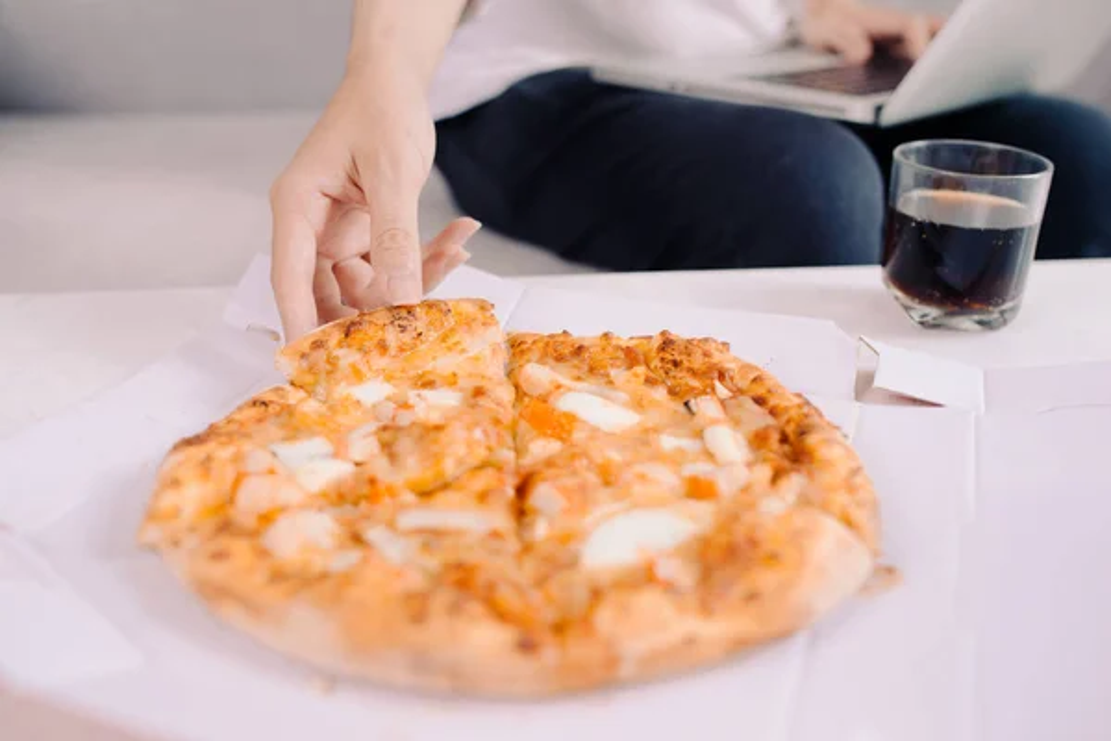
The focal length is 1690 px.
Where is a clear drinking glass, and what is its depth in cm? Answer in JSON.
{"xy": [963, 230], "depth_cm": 81.0}
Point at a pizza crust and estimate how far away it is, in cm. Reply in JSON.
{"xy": [524, 569], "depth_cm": 59.4}
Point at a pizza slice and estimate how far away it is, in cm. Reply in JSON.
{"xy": [413, 388], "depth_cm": 70.5}
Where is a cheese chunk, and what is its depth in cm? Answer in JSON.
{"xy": [634, 538], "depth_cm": 60.3}
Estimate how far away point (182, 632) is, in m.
0.58
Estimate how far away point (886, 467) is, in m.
0.68
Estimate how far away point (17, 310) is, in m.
0.86
